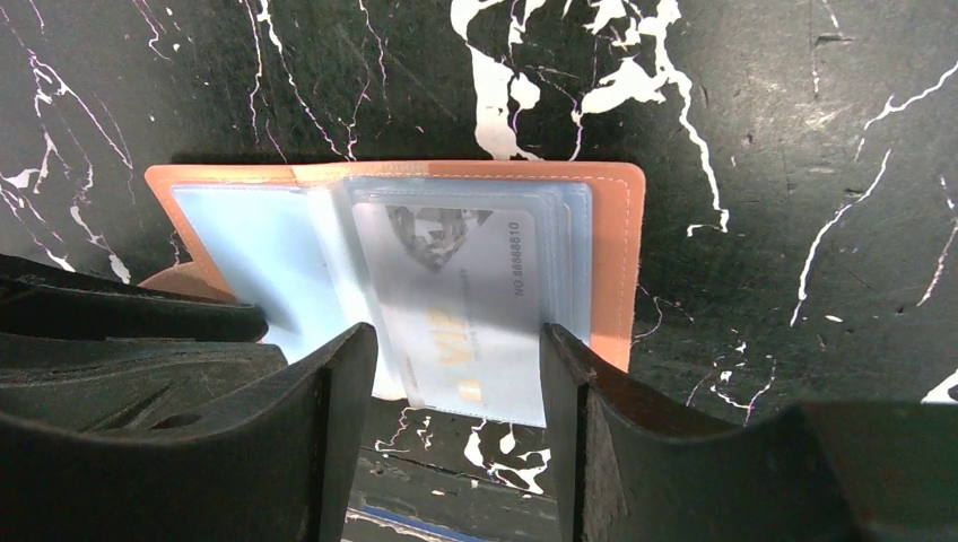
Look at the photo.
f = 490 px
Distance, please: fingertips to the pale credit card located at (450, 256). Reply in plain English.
Something like 0.024 meters.
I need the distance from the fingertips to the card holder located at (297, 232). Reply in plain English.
Estimated at 0.061 meters.
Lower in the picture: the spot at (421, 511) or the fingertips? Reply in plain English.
In the picture, the spot at (421, 511) appears lower than the fingertips.
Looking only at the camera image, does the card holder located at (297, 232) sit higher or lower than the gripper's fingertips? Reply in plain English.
In the camera image, the card holder located at (297, 232) appears higher than the gripper's fingertips.
